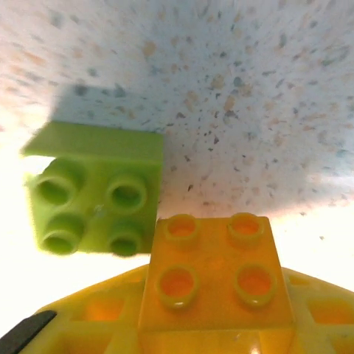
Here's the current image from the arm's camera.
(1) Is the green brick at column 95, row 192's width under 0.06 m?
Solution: yes
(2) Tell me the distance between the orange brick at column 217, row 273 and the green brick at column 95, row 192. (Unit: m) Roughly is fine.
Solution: about 0.04 m
